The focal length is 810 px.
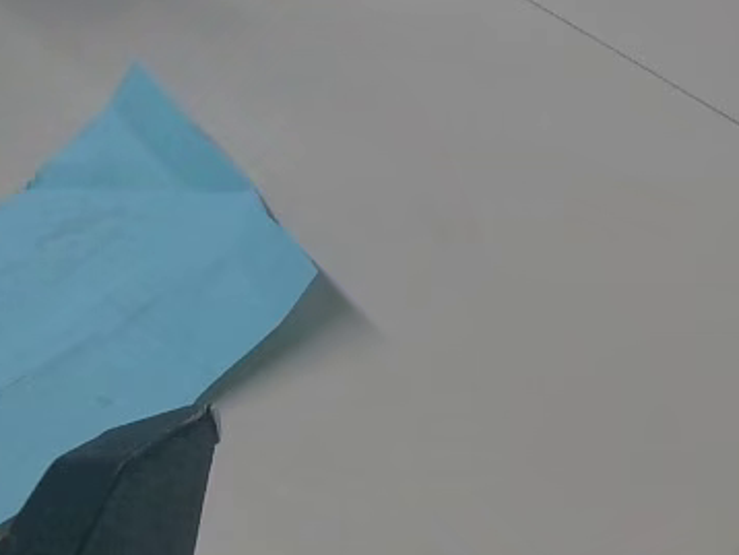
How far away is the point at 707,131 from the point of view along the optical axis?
10.46 inches

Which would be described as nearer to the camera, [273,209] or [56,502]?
[56,502]

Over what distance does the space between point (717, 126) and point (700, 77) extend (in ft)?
0.085

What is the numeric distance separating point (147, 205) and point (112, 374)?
0.062 m

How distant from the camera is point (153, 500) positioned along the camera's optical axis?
3.13 inches

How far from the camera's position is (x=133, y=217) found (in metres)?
0.265

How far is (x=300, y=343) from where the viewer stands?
0.235 m

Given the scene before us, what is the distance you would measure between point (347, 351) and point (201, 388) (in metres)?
0.041

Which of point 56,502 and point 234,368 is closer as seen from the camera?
point 56,502

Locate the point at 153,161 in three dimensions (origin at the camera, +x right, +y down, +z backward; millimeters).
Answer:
(-72, -38, -281)

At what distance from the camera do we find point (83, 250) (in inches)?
10.24

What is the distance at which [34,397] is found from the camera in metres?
0.230

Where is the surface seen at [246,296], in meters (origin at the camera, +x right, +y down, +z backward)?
(-0.035, 0.006, -0.238)

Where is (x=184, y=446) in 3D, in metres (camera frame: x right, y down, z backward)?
(-0.020, 0.019, -0.089)

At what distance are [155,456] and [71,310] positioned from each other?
17.9 cm

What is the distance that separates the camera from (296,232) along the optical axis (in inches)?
10.28

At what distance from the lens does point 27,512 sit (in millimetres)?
70

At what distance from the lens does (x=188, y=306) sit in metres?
0.241

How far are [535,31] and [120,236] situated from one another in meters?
0.168

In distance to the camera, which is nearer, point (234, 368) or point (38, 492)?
point (38, 492)
